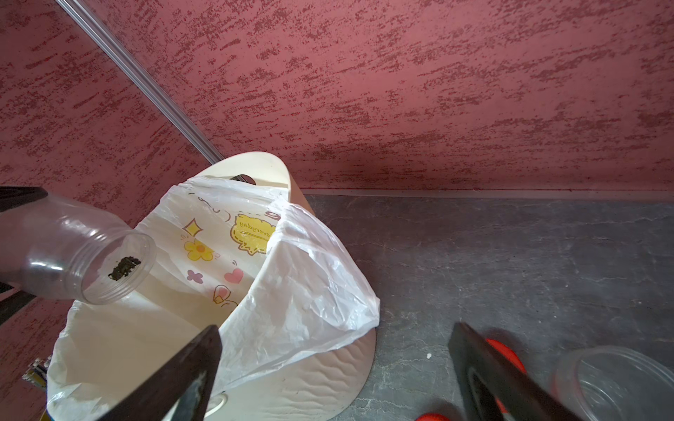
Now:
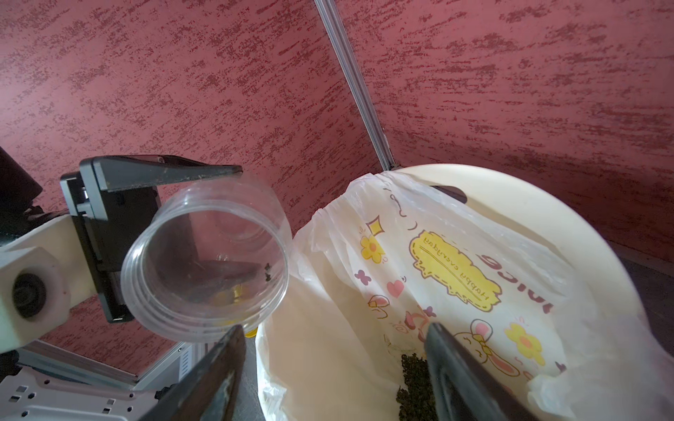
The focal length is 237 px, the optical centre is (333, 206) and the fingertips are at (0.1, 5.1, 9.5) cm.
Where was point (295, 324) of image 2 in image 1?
[104, 339]
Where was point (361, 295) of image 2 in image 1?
[202, 296]
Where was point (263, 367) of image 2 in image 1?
[57, 384]
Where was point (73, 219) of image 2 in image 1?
out of view
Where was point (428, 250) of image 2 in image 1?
[246, 231]
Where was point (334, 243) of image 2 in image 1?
[156, 258]
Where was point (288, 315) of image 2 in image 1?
[95, 334]
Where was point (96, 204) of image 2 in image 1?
out of view
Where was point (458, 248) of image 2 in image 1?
[259, 218]
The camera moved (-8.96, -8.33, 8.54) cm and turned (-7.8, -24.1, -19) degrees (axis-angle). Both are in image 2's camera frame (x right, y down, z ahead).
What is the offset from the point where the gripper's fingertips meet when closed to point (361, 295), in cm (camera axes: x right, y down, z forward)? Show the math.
Same point in image 1: (202, 296)
Lens distortion: small
With the camera's turn undone = (202, 296) rotated by (7.8, 24.1, 19) degrees = (301, 227)
Shift in y = 227 − 295 = -68 px
Pixels from centre = 227 − 206 = 21 px
Depth = (focal length × move down − pixels from centre × move ahead) ÷ shift = (237 × (-8.33) − 21 × 8.54) ÷ (-68) = (-1974.21 − 179.34) ÷ (-68) = -2153.55 ÷ (-68) = 31.7 cm
Right of the camera ≈ 3.7 cm
Down from the camera ≈ 11.2 cm
From the fingertips = (right, down, depth) − fingertips = (3.7, 11.2, 31.7) − (0.1, 5.1, 9.5) = (3.6, 6.1, 22.2) cm
Between the fingers? no
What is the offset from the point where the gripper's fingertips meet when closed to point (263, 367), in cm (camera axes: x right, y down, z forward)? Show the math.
Same point in image 1: (57, 384)
Lens distortion: small
With the camera's turn undone = (57, 384) rotated by (7.8, 24.1, 19) degrees = (207, 245)
Shift in y = 245 − 367 = -122 px
Pixels from centre = 245 − 206 = 39 px
Depth = (focal length × move down − pixels from centre × move ahead) ÷ shift = (237 × (-8.33) − 39 × 8.54) ÷ (-122) = (-1974.21 − 333.06) ÷ (-122) = -2307.27 ÷ (-122) = 18.9 cm
Right of the camera ≈ -5.5 cm
Down from the camera ≈ 12.1 cm
From the fingertips = (right, down, depth) − fingertips = (-5.5, 12.1, 18.9) − (0.1, 5.1, 9.5) = (-5.6, 7.0, 9.4) cm
Between the fingers? no
